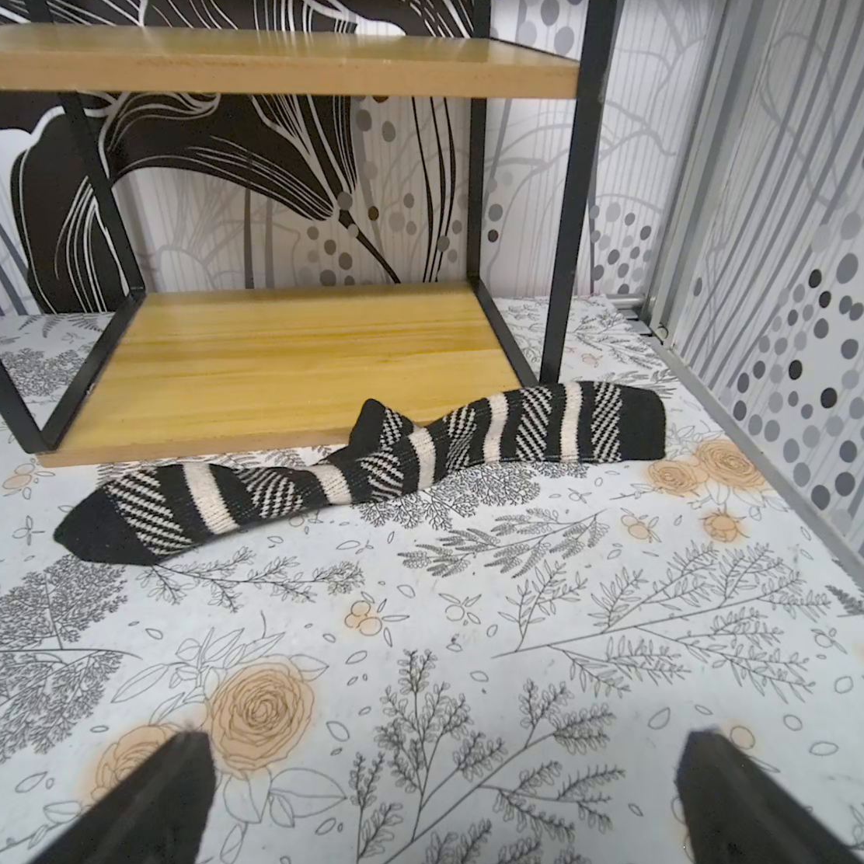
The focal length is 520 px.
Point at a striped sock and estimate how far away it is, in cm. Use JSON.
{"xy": [161, 510], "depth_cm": 23.5}
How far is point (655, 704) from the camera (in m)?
0.204
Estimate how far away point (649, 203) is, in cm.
46.5
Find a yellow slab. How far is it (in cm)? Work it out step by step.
Pixel: (233, 371)
Edges: (98, 381), (499, 347)
Apparent size = √((499 − 98)² + (381 − 347)²) = 402 px
Physical size ≈ 27.1 cm
Depth = focal length × physical size ÷ apparent size = 520 × 27.1 ÷ 402 = 35.1 cm
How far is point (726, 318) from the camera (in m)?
0.435
